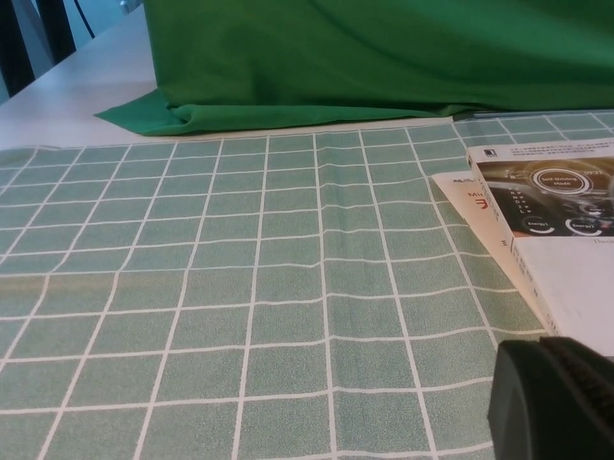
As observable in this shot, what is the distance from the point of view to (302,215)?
1.377 feet

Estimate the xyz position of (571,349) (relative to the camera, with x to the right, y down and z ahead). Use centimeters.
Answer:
(5.0, 2.3, 10.8)

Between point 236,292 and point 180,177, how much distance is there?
0.170m

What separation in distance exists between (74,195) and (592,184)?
1.255 feet

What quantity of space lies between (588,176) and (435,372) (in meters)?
0.199

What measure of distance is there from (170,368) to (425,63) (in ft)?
1.292

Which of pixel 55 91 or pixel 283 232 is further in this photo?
pixel 55 91

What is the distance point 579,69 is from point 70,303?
1.628 ft

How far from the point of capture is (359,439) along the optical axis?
25.3 cm

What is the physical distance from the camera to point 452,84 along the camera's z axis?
568mm

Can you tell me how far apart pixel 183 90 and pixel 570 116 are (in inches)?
14.80

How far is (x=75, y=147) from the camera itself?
0.543 m

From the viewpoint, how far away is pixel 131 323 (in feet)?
1.078

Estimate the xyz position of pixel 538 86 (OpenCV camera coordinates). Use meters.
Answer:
(0.228, -0.142, 0.569)

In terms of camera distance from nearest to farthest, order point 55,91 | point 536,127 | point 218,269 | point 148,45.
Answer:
point 218,269 < point 536,127 < point 55,91 < point 148,45

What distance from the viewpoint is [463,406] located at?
0.864 ft

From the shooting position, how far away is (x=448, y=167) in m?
0.475

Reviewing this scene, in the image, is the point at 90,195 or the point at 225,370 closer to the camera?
the point at 225,370

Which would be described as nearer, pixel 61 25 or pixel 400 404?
pixel 400 404

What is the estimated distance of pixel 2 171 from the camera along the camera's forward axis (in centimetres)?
50.6

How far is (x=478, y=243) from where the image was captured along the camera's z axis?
0.371 metres

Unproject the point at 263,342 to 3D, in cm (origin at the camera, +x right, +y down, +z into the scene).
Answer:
(-2.3, 6.0, 30.9)

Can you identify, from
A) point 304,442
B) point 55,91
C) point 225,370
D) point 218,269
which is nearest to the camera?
point 304,442
